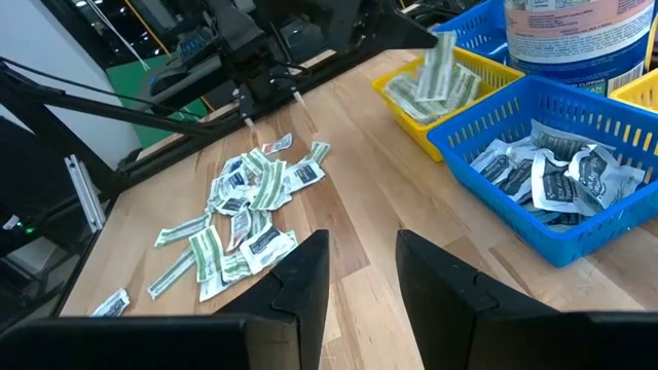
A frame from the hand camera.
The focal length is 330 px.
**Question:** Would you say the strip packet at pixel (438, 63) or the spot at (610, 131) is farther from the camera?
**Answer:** The strip packet at pixel (438, 63).

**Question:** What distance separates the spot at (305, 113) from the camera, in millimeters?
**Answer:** Approx. 585 millimeters.

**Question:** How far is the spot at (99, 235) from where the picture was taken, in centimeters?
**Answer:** Approx. 56.9 centimeters.

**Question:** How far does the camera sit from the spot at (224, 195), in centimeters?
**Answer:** Approx. 47.6 centimeters.

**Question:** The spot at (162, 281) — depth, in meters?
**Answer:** Approx. 0.395 meters.

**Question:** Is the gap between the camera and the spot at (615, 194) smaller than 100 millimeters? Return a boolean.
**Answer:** False

